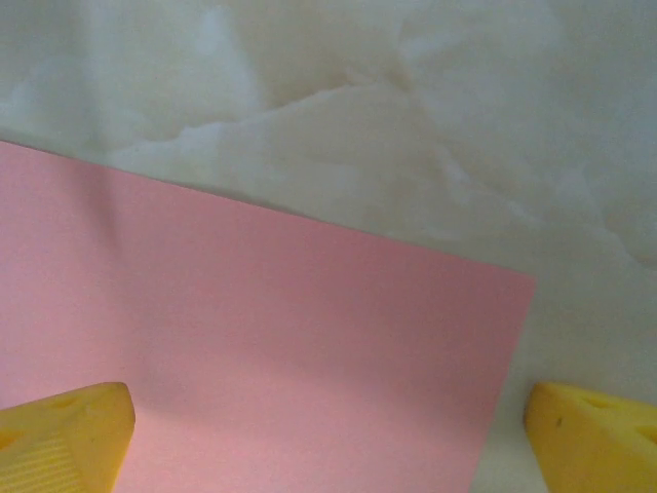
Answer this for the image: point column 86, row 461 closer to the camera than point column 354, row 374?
Yes
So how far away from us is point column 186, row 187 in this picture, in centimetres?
9.6
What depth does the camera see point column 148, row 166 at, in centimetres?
9.7
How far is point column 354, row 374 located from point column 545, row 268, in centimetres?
5.0
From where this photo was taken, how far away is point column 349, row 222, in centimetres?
9.3
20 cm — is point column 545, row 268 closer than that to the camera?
Yes
